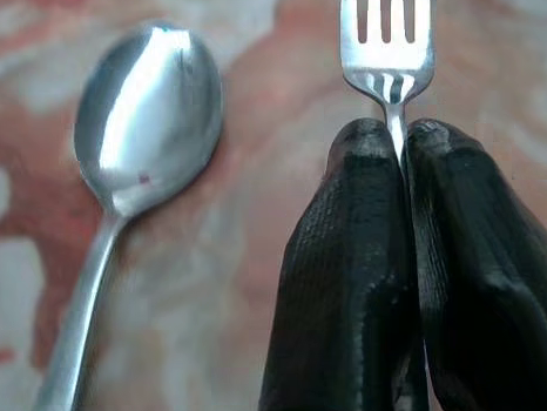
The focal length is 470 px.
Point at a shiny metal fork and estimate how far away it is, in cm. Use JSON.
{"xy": [392, 72], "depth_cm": 12.8}
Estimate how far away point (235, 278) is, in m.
0.119
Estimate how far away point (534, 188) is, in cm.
14.2
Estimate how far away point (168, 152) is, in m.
0.126
